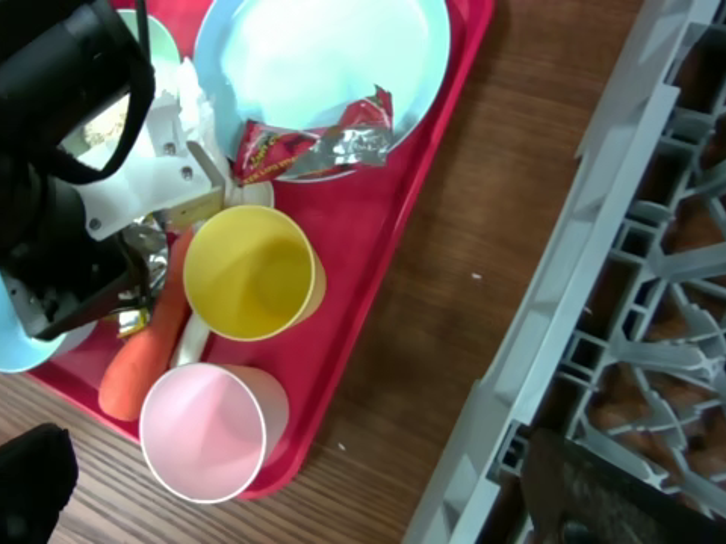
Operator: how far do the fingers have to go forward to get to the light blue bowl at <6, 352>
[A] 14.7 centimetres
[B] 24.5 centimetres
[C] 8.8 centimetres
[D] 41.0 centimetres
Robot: [B]
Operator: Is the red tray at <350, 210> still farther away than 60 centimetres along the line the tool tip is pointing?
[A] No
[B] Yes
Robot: [A]
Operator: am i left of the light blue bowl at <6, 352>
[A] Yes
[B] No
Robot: [B]
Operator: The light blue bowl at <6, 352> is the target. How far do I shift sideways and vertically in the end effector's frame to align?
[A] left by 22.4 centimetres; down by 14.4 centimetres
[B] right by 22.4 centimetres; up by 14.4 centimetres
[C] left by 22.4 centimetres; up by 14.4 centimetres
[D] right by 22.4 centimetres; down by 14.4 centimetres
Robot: [A]
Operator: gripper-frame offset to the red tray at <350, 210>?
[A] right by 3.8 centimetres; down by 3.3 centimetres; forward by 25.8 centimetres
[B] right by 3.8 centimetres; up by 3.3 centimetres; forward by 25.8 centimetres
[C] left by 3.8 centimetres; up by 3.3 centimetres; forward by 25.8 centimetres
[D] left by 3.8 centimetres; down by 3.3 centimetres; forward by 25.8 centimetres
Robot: [A]
